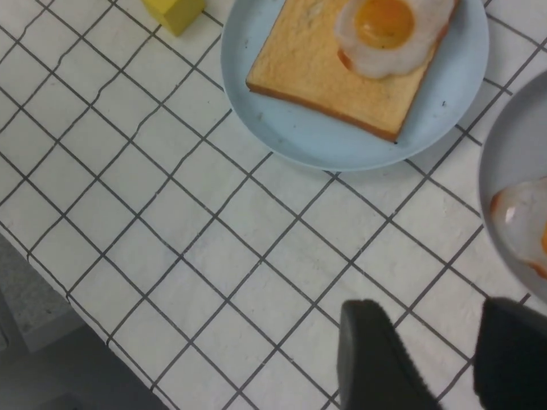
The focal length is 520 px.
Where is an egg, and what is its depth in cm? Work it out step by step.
Location: (389, 30)
Endpoints: (337, 39), (439, 39)
Span in pixels = 439 - 337 = 102 px
Actual span: about 6.8 cm
Depth = focal length * actual span / span in pixels = 520 * 6.8 / 102 = 34.7 cm
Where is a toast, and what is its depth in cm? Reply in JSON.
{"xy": [300, 74], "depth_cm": 38.0}
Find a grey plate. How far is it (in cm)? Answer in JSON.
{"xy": [528, 150], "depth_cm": 35.0}
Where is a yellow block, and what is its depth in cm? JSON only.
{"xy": [171, 17], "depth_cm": 40.6}
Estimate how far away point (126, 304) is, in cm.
39.2
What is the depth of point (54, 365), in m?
0.517
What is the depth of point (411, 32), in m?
0.359
